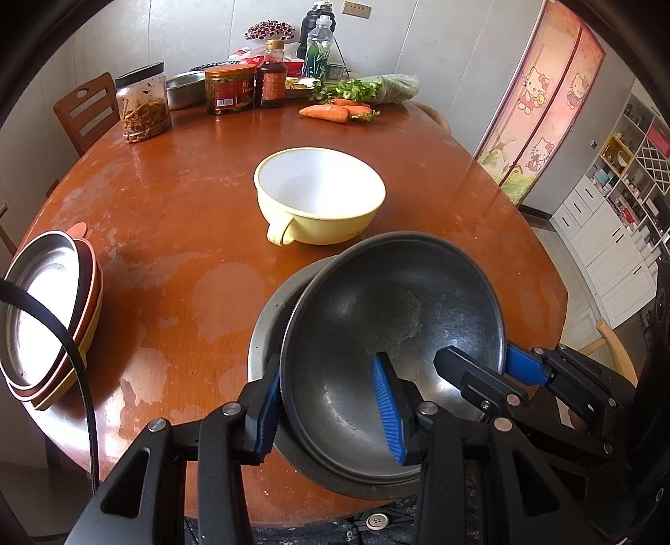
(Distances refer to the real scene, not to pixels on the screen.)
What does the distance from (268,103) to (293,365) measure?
0.50m

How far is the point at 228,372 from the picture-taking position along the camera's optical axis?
0.15 metres

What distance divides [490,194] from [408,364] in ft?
1.28

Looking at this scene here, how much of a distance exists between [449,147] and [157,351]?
603mm

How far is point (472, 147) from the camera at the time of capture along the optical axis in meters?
1.34

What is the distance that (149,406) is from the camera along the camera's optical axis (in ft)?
0.42

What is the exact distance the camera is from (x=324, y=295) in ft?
0.41

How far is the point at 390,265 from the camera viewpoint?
0.445ft

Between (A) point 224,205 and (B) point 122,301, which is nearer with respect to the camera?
(B) point 122,301

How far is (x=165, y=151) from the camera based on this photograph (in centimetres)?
28.2

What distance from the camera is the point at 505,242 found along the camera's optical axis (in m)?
0.29

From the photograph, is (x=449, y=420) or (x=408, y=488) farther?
(x=408, y=488)

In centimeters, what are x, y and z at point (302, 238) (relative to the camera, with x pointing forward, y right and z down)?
(19.6, -2.3, -4.2)

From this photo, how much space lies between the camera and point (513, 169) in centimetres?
149.4

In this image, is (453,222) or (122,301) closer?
(122,301)

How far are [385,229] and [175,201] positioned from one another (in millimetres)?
225

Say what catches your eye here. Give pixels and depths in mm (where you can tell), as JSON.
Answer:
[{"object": "cable", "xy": [80, 377]}, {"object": "handle", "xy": [280, 229], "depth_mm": 176}, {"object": "steel bowl", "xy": [390, 319], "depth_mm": 142}, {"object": "round wooden table", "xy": [189, 252], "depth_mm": 196}, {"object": "steel basin", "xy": [184, 88]}]

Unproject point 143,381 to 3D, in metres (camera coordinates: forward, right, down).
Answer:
(0.135, -0.130, 0.061)
